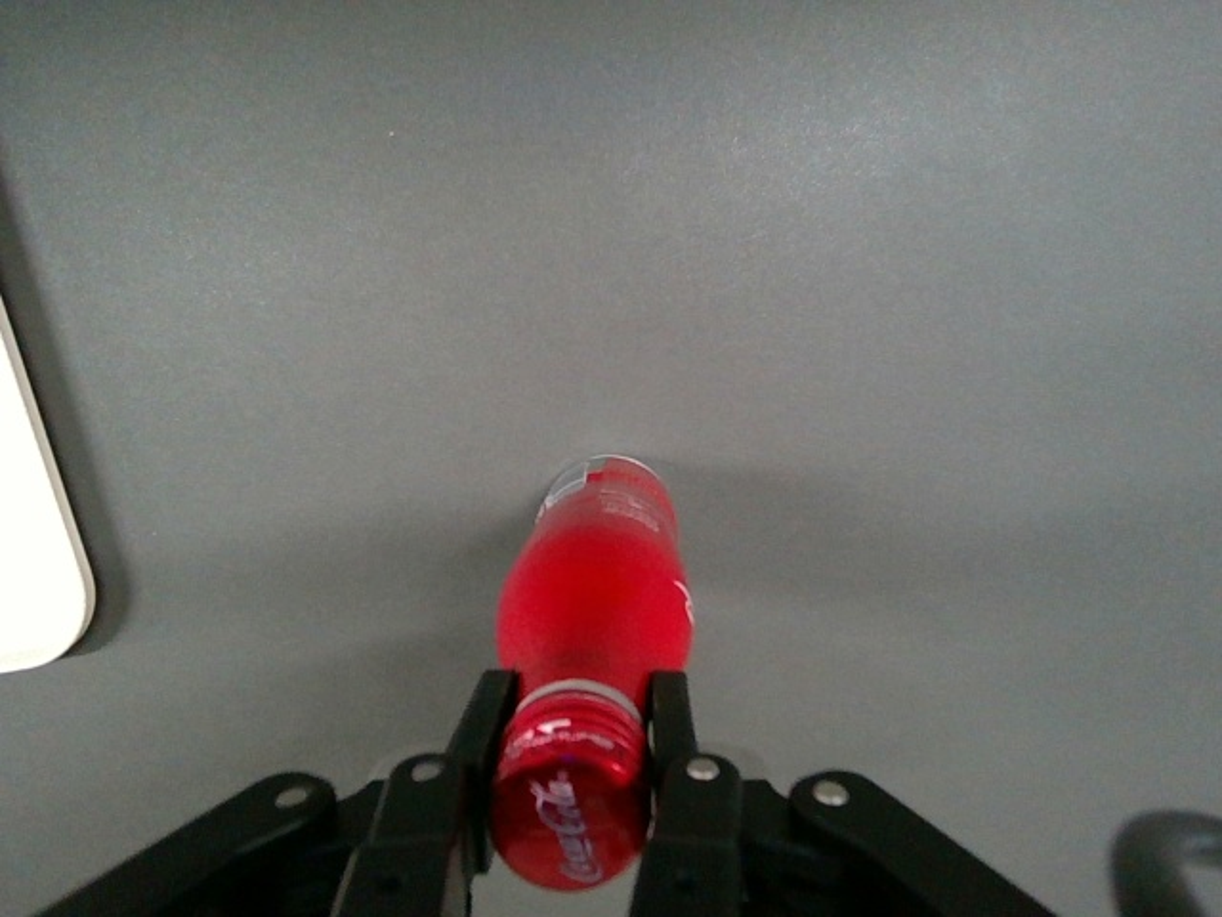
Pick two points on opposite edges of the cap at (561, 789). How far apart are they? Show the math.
Physical span ≈ 2.4 cm
Edge pixels: (493, 789), (648, 789)
Span in the image = 648 - 493 = 155 px
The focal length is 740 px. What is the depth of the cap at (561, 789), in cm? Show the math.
Distance = focal length × physical span / span in the image = 740 × 2.4 / 155 = 11.5 cm
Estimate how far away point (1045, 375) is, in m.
0.280
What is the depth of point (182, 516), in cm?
29.3
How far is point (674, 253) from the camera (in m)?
0.274
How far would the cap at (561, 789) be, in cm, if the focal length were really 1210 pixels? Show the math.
Distance = focal length × physical span / span in the image = 1210 × 2.4 / 155 = 18.7 cm
